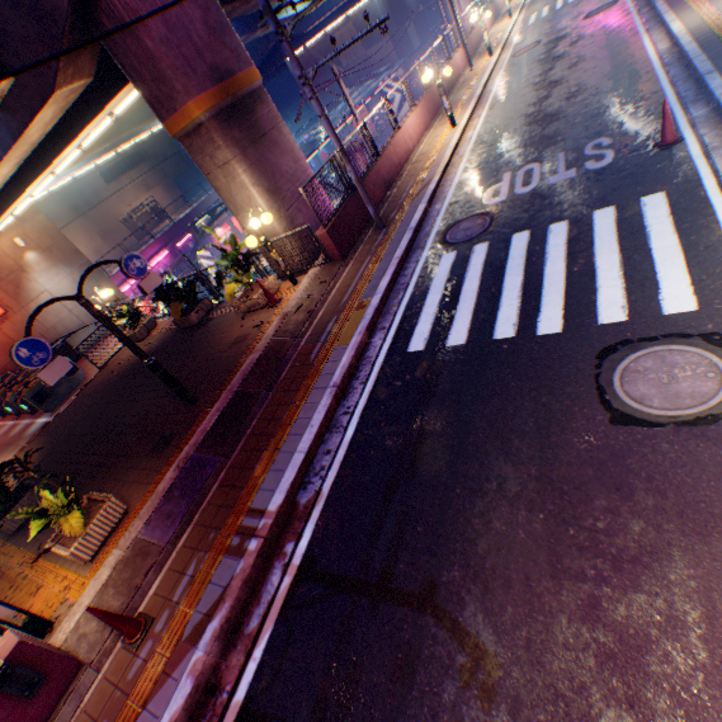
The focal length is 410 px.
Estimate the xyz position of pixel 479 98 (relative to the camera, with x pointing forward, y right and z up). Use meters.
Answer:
(17.58, 5.10, 11.41)

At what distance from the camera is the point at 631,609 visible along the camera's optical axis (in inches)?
134

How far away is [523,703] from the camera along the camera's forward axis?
3313mm

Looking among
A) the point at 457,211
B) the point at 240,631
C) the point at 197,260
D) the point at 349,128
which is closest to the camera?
the point at 240,631

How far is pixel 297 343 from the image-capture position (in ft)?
30.3

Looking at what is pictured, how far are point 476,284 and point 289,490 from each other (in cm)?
502

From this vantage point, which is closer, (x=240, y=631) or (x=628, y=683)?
(x=628, y=683)

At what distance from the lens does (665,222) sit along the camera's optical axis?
6458 millimetres

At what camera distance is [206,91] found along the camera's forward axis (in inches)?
395

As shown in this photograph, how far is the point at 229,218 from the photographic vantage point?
3719 centimetres

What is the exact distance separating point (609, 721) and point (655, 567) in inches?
47.6

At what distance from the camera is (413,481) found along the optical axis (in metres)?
5.33

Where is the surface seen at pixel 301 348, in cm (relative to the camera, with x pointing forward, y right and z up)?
(902, -134, 28)

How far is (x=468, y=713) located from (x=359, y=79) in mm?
54754

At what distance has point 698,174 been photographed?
6899mm

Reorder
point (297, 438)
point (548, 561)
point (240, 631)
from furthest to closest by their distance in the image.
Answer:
point (297, 438) → point (240, 631) → point (548, 561)

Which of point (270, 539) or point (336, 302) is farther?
point (336, 302)

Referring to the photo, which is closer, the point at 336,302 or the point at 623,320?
the point at 623,320

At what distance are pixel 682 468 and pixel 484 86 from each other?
2011 centimetres

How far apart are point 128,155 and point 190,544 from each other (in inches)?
2363

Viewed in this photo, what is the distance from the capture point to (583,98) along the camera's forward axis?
11.9 m

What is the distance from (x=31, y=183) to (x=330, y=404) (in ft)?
53.8

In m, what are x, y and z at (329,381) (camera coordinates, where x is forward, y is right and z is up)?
(7.55, -0.60, -0.38)
